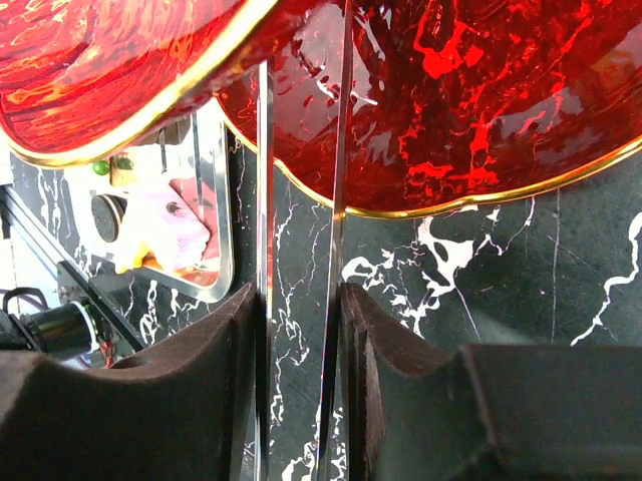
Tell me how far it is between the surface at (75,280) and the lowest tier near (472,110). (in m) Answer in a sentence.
The distance is about 0.492 metres.
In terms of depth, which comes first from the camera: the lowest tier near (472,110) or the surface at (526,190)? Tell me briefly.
The surface at (526,190), I think.
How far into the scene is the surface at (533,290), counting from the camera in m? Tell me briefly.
Depth: 0.159 metres.
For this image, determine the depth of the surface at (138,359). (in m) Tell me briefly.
About 0.076 metres.
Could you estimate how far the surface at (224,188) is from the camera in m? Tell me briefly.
Estimated at 0.256 metres.
